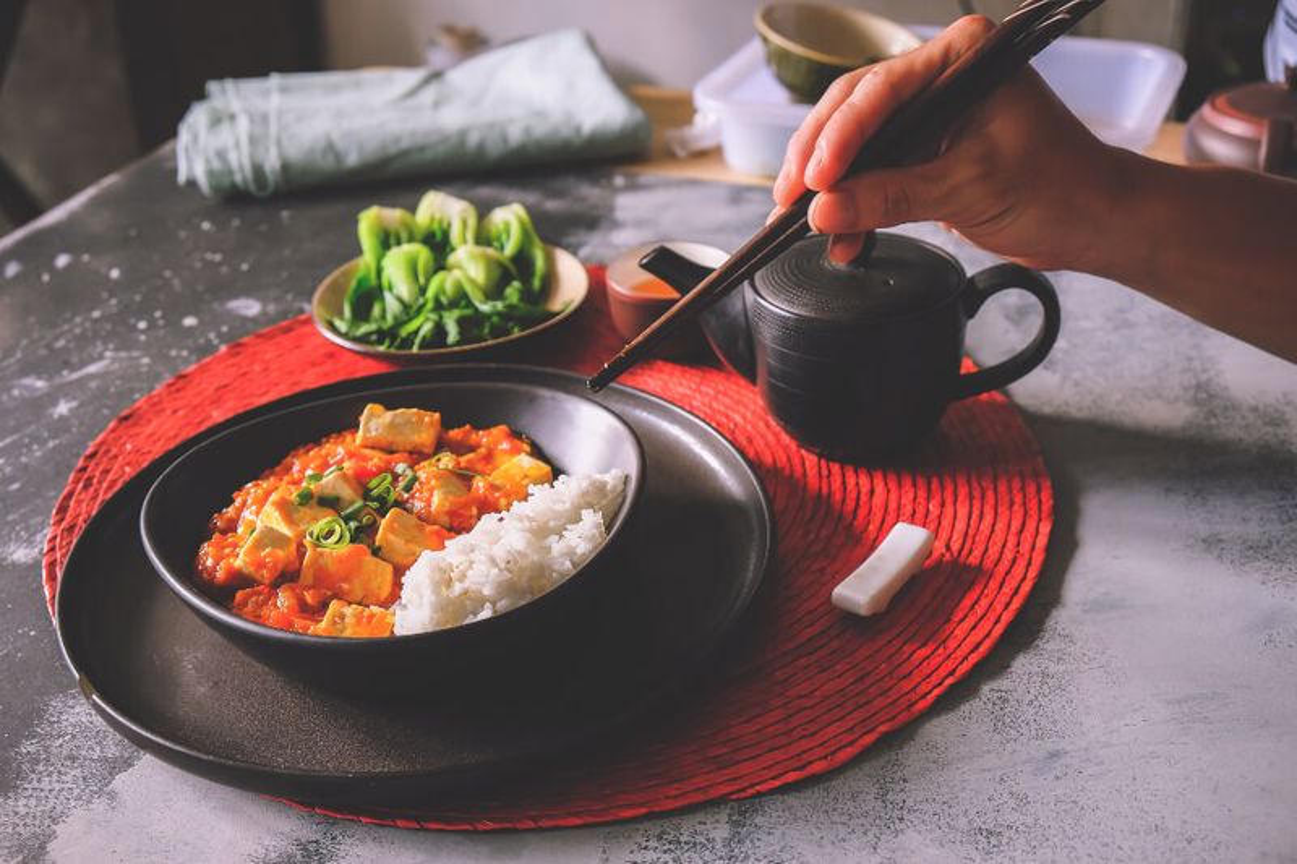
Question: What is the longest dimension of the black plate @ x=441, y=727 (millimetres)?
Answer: It's 241mm long.

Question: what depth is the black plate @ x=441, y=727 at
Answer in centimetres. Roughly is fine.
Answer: I'd say 56cm.

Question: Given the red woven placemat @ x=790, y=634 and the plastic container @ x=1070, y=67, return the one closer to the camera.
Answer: The red woven placemat is in front.

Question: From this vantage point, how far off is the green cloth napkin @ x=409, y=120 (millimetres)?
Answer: 1068mm from the camera.

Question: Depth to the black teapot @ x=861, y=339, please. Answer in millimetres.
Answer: Roughly 642mm from the viewpoint.

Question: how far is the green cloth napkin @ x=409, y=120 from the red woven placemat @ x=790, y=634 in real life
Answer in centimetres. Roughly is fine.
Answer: That's roughly 58cm.

